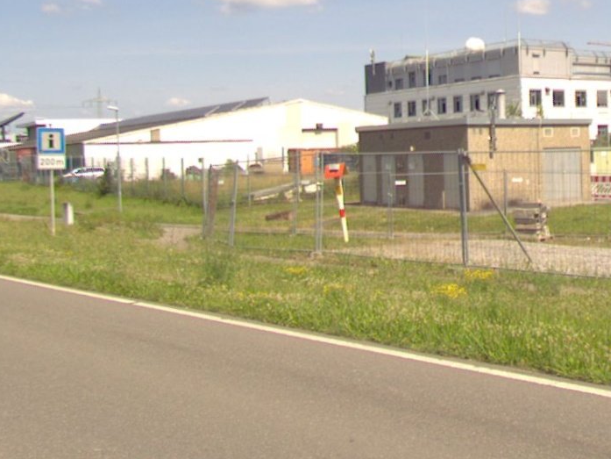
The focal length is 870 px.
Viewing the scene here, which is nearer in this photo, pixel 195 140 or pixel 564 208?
pixel 564 208

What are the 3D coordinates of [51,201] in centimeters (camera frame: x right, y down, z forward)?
(-1502, -184, 5686)

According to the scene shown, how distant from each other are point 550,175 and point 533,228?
10.5 meters

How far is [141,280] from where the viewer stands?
1148cm

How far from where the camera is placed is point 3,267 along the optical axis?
14328 millimetres

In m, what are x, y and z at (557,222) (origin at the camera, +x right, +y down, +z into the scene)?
(7.99, -0.17, 26.86)

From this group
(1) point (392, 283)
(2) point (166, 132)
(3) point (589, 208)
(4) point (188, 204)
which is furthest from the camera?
(2) point (166, 132)

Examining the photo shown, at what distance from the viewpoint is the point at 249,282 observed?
11308 mm

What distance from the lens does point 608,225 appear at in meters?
25.7

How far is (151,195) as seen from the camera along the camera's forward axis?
1853 inches

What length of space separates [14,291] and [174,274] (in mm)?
1968

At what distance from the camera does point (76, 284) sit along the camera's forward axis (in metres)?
12.1

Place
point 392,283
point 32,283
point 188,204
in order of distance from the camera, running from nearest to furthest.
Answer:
point 392,283 → point 32,283 → point 188,204

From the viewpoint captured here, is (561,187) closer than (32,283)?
No

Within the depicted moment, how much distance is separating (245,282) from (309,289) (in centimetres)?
151

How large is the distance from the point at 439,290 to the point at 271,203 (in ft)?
104

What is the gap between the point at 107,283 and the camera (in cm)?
1185

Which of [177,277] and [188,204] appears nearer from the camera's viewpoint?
[177,277]

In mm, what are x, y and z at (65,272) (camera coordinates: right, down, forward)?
(-3173, 531, 12768)

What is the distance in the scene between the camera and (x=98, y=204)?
170 ft

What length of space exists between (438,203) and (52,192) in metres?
37.4

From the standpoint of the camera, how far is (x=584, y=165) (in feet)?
112

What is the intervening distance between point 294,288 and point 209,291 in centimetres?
96
